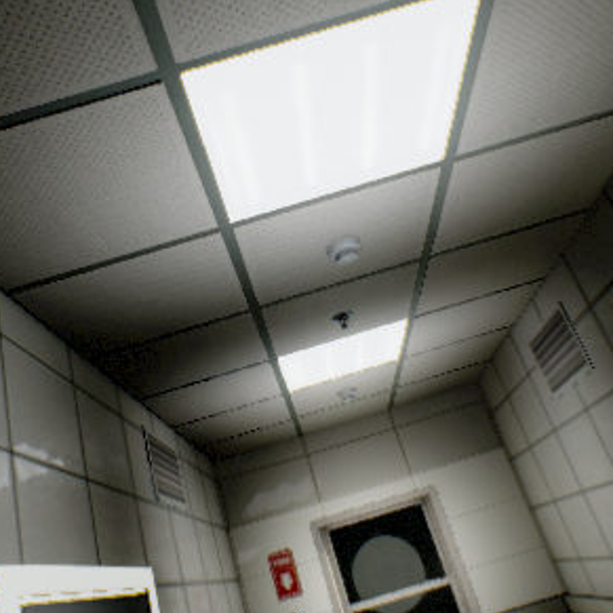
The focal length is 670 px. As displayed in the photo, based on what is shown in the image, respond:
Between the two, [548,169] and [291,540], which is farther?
[291,540]

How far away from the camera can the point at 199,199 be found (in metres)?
2.60

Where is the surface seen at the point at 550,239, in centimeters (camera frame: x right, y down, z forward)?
(146, -43, 417)

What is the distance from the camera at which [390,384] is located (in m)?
6.47

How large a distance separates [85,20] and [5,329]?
1.54 meters

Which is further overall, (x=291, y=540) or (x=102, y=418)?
(x=291, y=540)

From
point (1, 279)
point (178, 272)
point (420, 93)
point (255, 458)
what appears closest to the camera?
point (420, 93)

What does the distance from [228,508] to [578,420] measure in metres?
3.78

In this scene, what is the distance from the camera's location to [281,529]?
23.7 feet

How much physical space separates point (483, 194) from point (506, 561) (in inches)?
193

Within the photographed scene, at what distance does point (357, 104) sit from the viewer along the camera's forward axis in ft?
7.70

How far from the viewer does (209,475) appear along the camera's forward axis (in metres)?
6.98

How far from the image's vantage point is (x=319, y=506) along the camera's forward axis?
23.9ft

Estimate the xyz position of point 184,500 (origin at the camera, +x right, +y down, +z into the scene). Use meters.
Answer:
(-0.96, 1.47, 5.29)

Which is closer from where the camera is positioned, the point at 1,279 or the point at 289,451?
the point at 1,279

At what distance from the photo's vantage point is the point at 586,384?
4819 millimetres

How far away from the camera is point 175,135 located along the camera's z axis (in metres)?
2.20

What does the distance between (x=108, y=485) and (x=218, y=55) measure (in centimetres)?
247

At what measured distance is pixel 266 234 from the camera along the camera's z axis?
9.96 feet

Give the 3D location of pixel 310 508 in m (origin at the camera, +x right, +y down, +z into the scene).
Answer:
(0.01, 2.08, 7.29)

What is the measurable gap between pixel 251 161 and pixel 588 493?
168 inches

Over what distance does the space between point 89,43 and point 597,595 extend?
6.07 m

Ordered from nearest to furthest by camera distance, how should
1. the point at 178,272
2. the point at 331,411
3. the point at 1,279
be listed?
the point at 1,279 < the point at 178,272 < the point at 331,411
